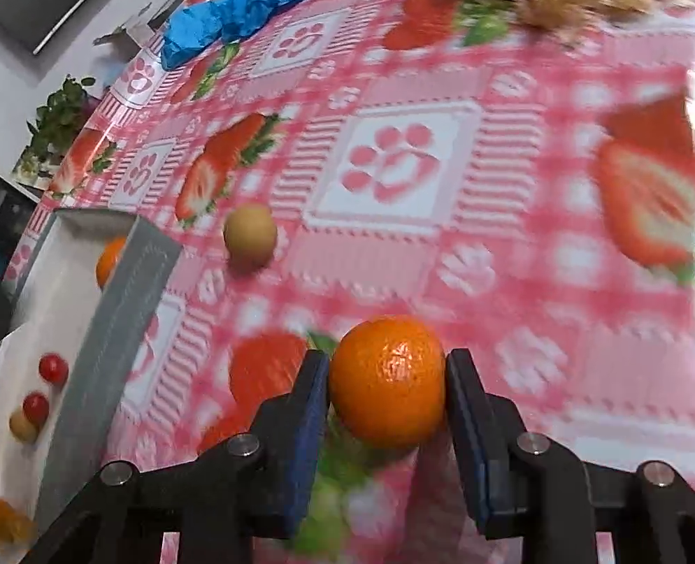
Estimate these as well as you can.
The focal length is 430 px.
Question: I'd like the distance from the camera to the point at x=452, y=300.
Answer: Around 14.3cm.

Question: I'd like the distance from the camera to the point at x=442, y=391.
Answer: Around 10.7cm.

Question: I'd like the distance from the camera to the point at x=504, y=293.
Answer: Around 13.4cm.

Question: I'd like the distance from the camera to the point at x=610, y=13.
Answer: Around 15.5cm.

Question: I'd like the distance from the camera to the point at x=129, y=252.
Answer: Around 21.3cm.

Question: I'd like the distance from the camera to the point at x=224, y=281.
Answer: Around 20.9cm.

